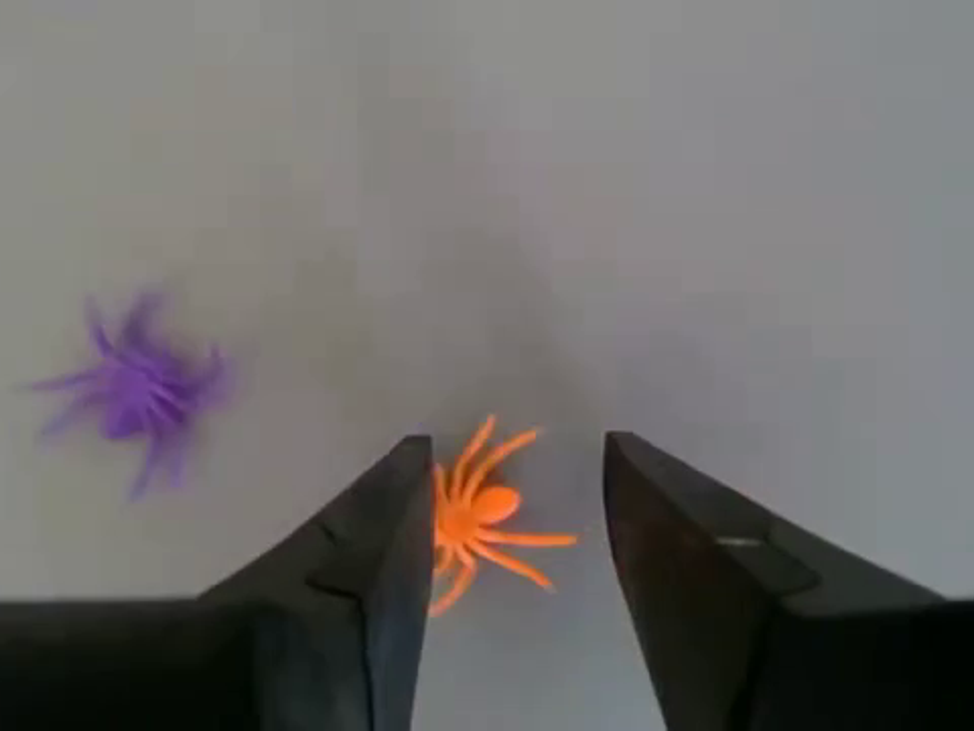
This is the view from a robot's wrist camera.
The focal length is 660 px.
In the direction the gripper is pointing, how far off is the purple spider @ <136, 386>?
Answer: Approximately 1.1 centimeters.
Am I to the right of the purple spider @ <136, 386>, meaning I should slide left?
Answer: Yes.
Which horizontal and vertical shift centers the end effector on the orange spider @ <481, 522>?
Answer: Left 0.6 centimeters; down 1.1 centimeters.
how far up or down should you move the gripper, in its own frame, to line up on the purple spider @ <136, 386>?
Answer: Up 1.1 centimeters.
